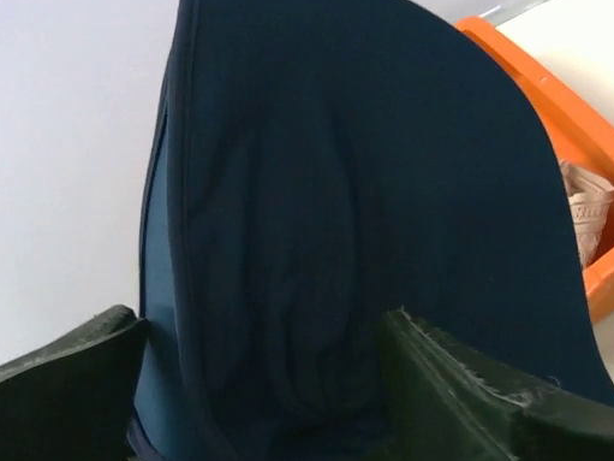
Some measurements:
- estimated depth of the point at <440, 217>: 6.0 in.
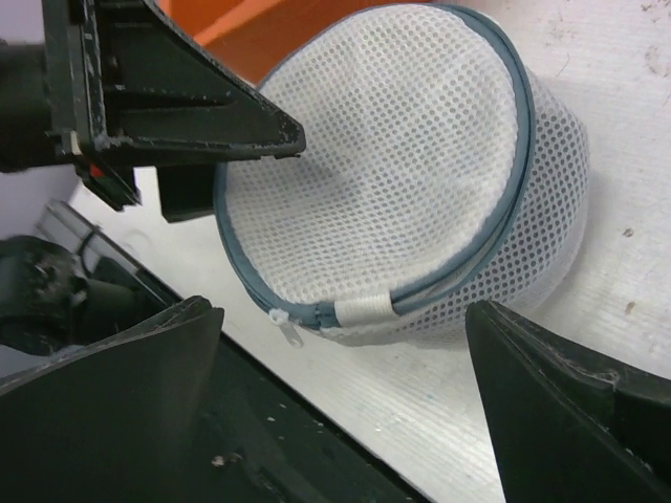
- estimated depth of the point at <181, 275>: 18.1 in.
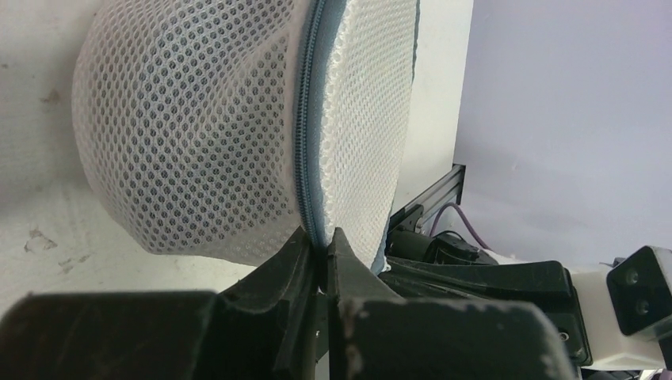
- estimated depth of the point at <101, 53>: 5.5 in.
